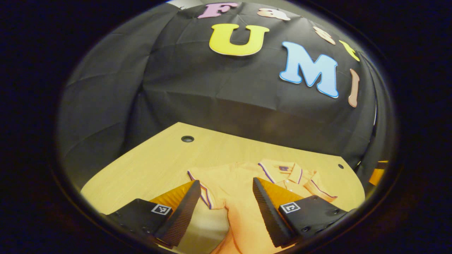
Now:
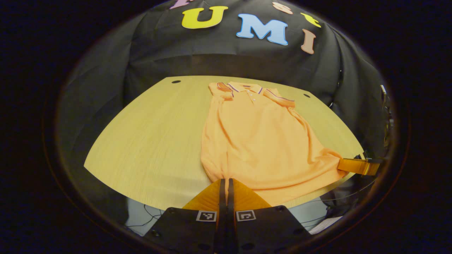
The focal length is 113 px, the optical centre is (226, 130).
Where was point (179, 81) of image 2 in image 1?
[192, 138]
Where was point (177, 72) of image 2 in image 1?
[192, 119]
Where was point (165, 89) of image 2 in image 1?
[167, 154]
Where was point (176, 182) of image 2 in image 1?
out of view
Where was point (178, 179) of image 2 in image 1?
out of view
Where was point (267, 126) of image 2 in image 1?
out of view
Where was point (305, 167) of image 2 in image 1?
out of view
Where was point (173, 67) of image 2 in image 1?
[189, 110]
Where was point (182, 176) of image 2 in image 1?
out of view
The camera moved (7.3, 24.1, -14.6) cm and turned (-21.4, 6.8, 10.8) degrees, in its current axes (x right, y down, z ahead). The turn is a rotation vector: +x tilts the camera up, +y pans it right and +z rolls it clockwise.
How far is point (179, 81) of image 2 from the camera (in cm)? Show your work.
Same point in image 1: (192, 138)
Lens distortion: too large to triangulate
Depth ≈ 58.2 cm
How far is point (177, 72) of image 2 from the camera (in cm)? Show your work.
Same point in image 1: (192, 119)
Lens distortion: too large to triangulate
Depth ≈ 68.7 cm
